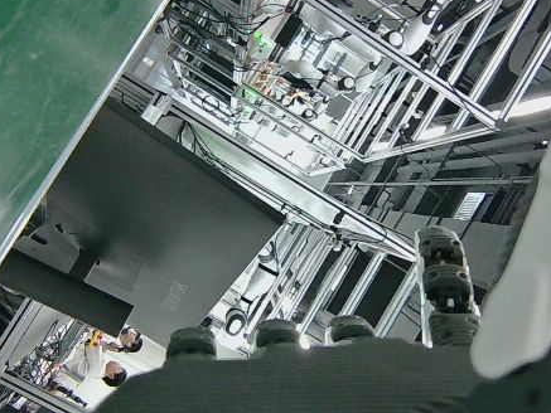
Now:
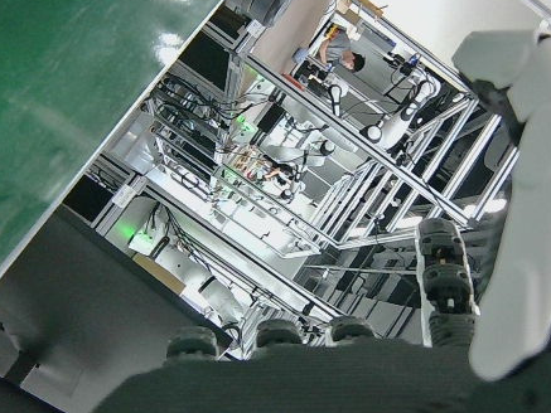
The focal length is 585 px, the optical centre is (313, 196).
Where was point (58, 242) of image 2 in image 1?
[111, 135]
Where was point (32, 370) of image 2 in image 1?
[93, 267]
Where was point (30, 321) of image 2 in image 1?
[88, 219]
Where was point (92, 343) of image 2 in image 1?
[149, 235]
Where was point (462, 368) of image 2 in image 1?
on the gripper
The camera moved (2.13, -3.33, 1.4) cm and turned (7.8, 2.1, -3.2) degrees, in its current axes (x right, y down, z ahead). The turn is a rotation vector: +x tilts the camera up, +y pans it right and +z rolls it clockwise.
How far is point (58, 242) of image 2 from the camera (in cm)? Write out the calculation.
In image 1: (111, 135)
Lens distortion: small
Without the rotation = (111, 135) rotated by (-7.8, -2.1, 3.2) degrees = (90, 203)
Disparity in y = 203 - 242 = -39 px
Pixels from centre = 203 - 196 = 7 px
Depth = (focal length × move down - pixels from centre × move ahead) / disparity = (585 × (-3.33) - 7 × 1.4) / (-39) = (-1948.05 - 9.8) / (-39) = -1957.85 / (-39) = 50.2 cm
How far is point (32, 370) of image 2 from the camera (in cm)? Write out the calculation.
In image 1: (93, 267)
Lens distortion: small
Without the rotation = (93, 267) rotated by (-7.8, -2.1, 3.2) degrees = (56, 338)
Disparity in y = 338 - 370 = -32 px
Pixels from centre = 338 - 196 = 142 px
Depth = (focal length × move down - pixels from centre × move ahead) / disparity = (585 × (-3.33) - 142 × 1.4) / (-32) = (-1948.05 - 198.8) / (-32) = -2146.85 / (-32) = 67.1 cm
